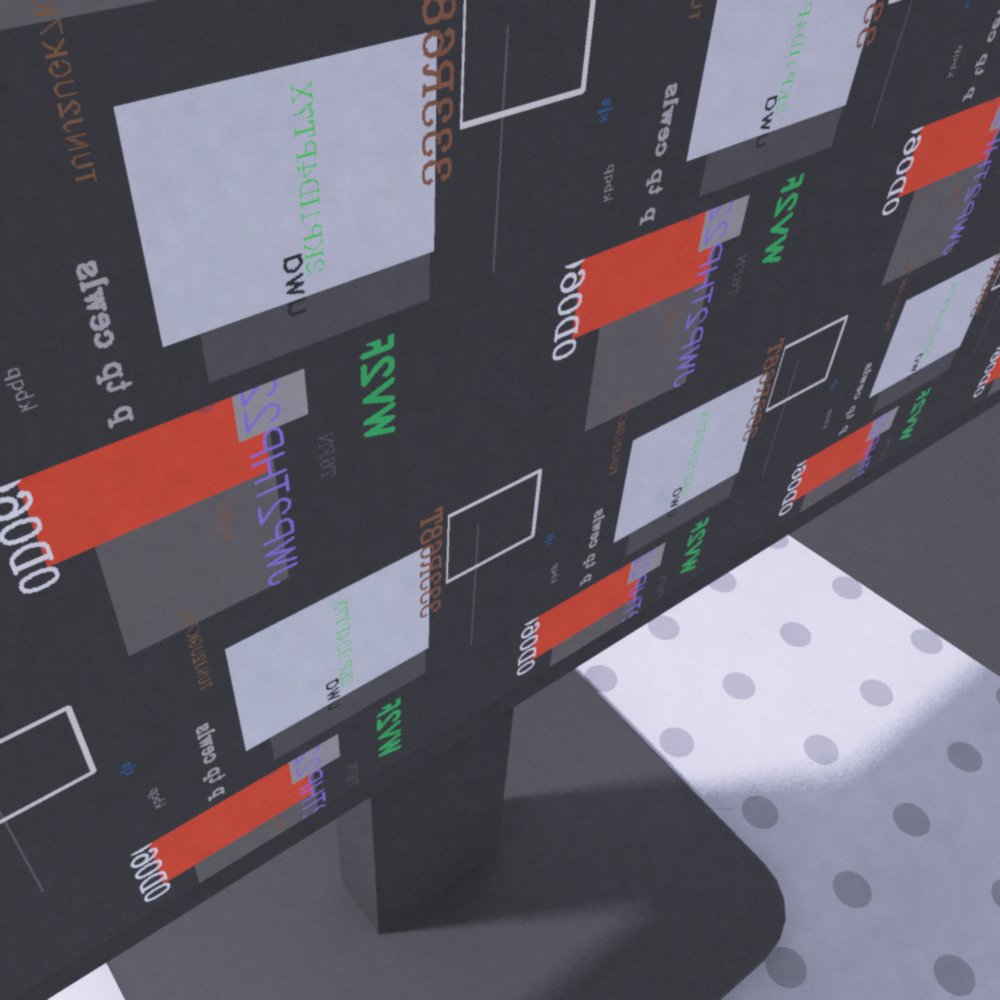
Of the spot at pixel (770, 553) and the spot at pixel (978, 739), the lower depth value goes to the spot at pixel (978, 739).
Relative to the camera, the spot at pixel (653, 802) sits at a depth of 43 centimeters.
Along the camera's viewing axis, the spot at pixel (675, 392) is 27 centimeters out.
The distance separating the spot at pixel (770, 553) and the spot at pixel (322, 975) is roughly 30 centimeters.
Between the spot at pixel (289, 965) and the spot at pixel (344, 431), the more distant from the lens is the spot at pixel (289, 965).
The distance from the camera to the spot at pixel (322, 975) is 38 centimeters.
